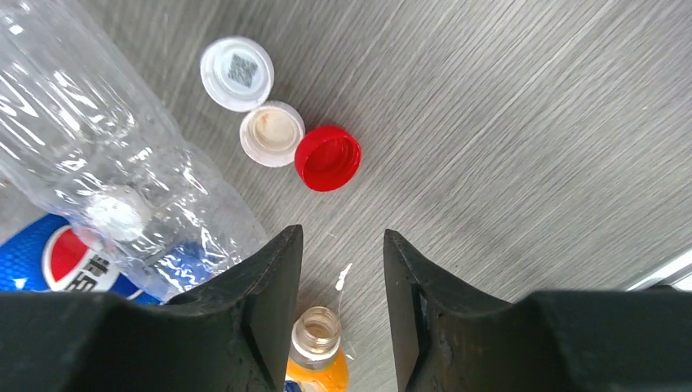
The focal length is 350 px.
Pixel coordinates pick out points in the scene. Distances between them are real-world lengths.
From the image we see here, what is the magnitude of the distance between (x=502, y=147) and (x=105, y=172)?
17.7cm

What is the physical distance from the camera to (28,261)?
6.61 inches

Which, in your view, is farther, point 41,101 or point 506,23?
point 506,23

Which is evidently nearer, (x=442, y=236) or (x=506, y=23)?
(x=506, y=23)

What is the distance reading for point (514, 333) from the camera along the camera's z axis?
0.133 feet

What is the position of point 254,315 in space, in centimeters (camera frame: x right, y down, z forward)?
(-2.0, 2.5, 7.4)

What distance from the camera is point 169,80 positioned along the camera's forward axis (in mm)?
166

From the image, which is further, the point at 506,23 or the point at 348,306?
the point at 348,306

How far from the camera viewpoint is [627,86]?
161 mm

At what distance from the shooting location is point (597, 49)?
0.153 m

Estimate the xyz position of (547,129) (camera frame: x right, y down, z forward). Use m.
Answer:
(0.098, -0.033, 0.173)

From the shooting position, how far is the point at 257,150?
0.173 meters

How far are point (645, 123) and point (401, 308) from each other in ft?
0.536

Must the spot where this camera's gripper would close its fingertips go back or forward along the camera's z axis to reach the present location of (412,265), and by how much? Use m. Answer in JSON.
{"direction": "back", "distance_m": 0.049}

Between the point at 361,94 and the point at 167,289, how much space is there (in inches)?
5.01

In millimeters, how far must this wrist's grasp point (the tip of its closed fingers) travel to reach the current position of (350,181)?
50

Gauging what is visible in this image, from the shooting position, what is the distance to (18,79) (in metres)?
0.111

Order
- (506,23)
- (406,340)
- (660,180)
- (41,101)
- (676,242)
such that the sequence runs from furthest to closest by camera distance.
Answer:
(676,242), (660,180), (506,23), (41,101), (406,340)

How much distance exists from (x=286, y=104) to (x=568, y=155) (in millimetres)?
145

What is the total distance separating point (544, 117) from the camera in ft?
0.557

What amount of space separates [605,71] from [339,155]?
5.00 inches

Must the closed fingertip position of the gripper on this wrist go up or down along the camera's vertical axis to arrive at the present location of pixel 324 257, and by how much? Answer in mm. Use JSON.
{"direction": "down", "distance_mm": 22}

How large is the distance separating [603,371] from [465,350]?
2.3 centimetres

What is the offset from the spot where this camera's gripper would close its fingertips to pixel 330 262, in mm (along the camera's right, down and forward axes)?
(-8, 25, 77)

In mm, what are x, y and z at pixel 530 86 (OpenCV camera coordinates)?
(85, -51, 162)

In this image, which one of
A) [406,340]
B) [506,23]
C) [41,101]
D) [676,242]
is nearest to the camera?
[406,340]

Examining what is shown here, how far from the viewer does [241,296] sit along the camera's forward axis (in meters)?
0.077
